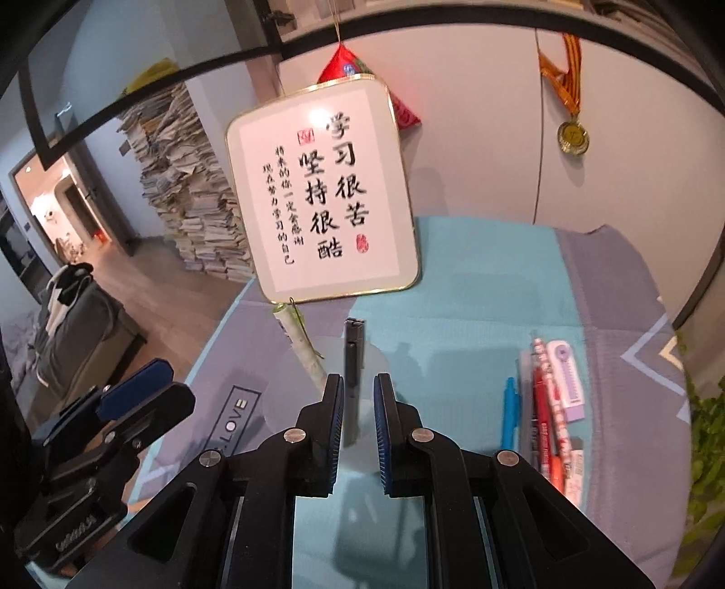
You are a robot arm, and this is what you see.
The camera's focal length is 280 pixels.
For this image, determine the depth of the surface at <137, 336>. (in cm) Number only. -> 115.7
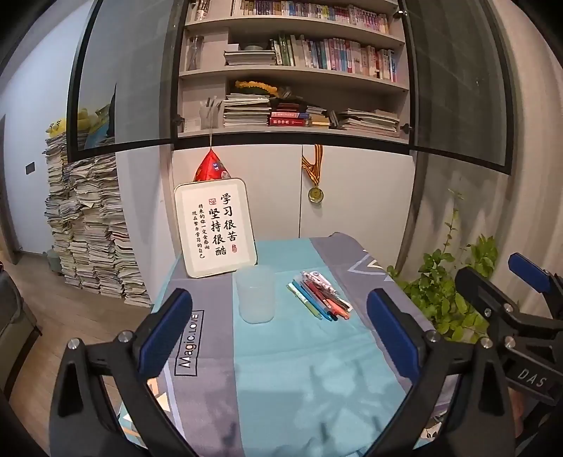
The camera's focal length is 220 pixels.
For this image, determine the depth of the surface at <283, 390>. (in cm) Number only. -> 25.4
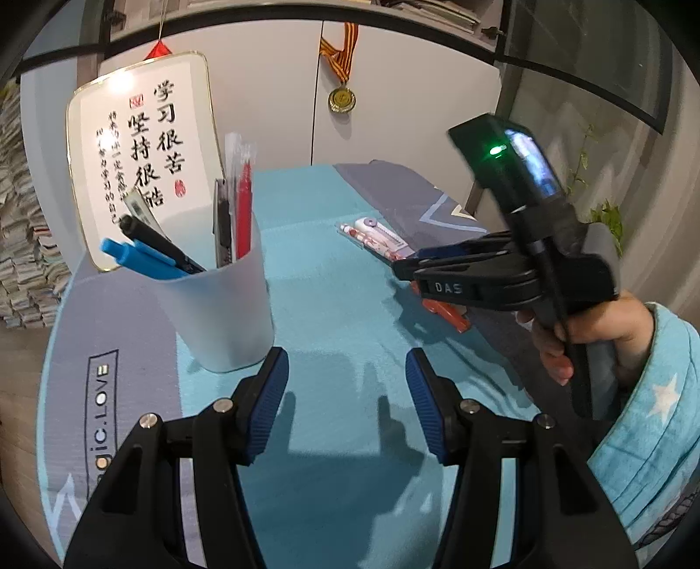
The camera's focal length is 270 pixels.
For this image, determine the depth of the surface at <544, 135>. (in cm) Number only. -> 52.6
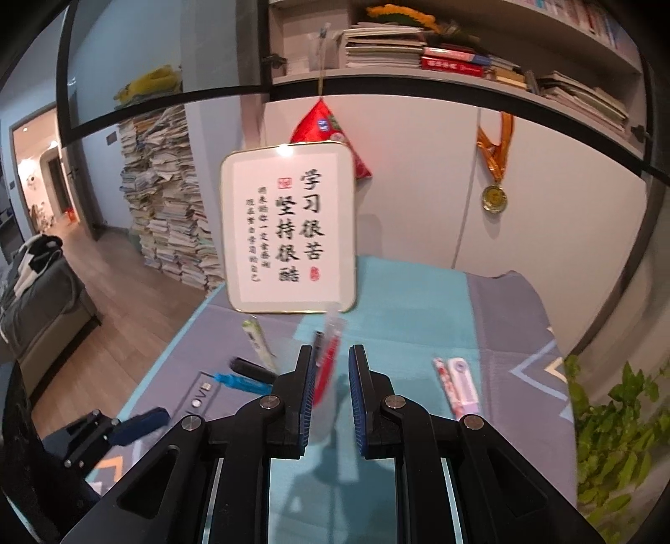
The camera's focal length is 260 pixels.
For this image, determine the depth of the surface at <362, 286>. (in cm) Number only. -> 41.6
